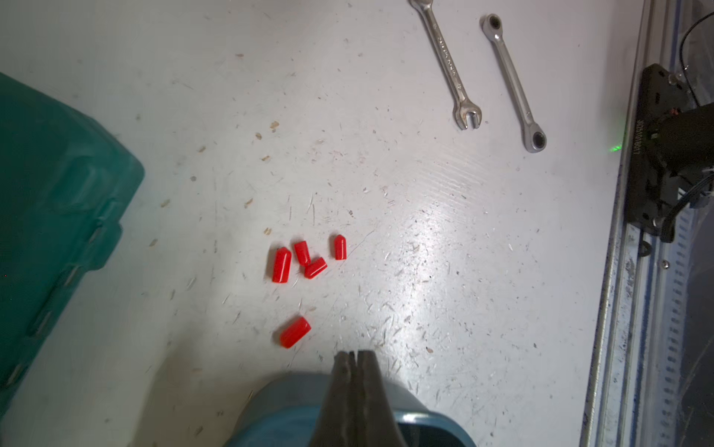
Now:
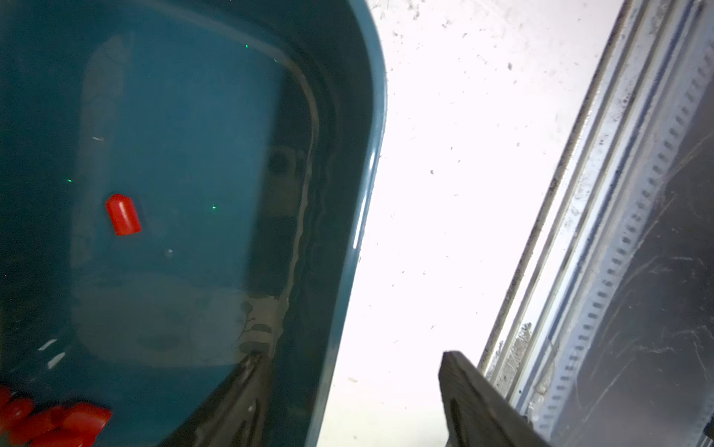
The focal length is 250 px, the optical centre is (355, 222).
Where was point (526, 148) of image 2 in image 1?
[557, 397]
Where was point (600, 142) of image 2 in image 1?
[614, 379]
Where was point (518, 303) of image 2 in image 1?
out of view
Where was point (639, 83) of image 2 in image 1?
[630, 330]
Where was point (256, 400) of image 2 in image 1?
on the gripper
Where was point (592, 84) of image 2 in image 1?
[595, 338]
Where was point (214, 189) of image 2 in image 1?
out of view
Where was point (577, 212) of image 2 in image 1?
[611, 441]
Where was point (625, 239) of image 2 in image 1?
out of view
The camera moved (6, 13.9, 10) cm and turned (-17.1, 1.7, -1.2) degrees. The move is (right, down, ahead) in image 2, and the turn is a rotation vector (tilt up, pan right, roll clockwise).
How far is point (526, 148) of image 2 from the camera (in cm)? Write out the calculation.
Match in image 1: (557, 397)
Lens distortion: small, but non-square pixels can throw off triangulation
Estimated depth: about 18.9 cm
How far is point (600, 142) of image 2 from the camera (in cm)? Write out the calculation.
Match in image 1: (614, 379)
Lens distortion: small, but non-square pixels can throw off triangulation
Estimated depth: about 20.8 cm
